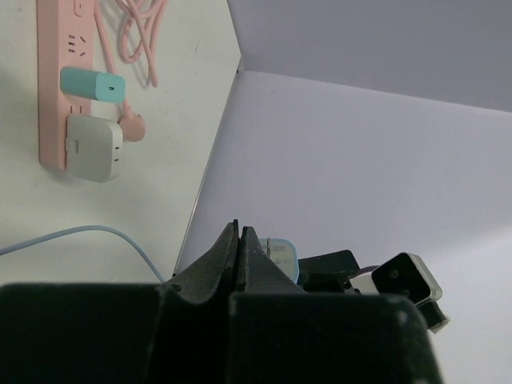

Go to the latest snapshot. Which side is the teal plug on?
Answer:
left
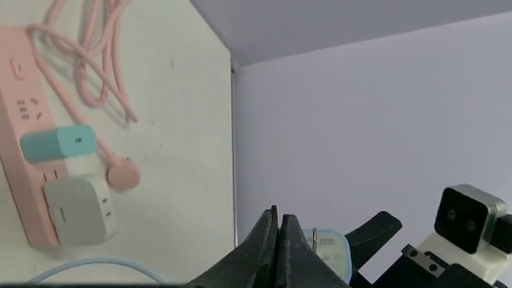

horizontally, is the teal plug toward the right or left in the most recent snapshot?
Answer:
left
